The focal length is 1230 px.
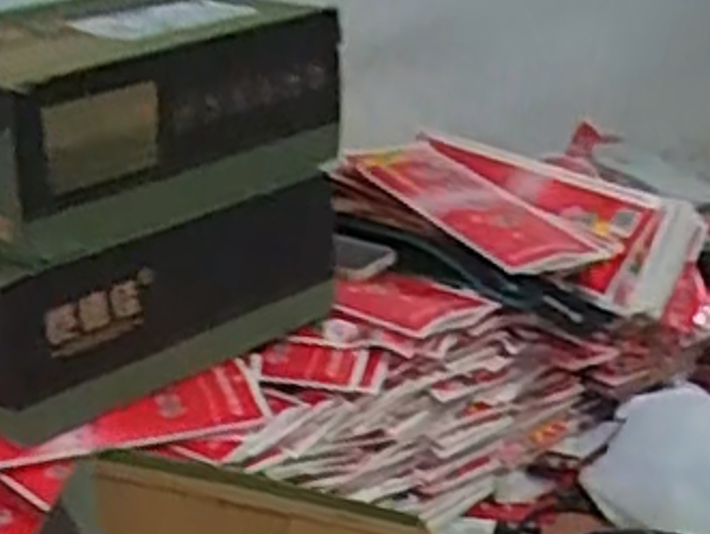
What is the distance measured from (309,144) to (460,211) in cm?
27.4

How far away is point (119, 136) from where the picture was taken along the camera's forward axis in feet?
2.763

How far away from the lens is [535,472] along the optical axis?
1.212 m

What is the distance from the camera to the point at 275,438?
0.917m

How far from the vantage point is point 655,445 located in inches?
47.74

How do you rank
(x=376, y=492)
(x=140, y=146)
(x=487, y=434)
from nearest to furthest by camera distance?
(x=140, y=146), (x=376, y=492), (x=487, y=434)

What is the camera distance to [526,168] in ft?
4.435

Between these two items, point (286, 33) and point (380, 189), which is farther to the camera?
point (380, 189)

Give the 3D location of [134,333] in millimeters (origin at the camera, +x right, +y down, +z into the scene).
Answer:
(-161, 48, 888)

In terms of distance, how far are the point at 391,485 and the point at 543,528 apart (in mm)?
193

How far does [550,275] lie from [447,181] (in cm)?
19.7

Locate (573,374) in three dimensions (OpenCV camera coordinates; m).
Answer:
(0.217, 0.107, 1.244)

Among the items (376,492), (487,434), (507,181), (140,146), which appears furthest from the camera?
(507,181)

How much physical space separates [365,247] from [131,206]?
336 mm

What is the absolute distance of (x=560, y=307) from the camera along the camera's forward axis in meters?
1.183

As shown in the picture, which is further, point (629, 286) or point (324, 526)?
point (629, 286)

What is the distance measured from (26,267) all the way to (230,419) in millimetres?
186

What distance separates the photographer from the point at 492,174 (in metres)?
1.316

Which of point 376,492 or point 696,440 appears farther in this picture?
point 696,440

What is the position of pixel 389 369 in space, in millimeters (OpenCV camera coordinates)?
(28, 84, 1006)

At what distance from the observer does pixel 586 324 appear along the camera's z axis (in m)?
1.237

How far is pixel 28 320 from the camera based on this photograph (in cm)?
81.3

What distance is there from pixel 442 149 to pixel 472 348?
0.335 m
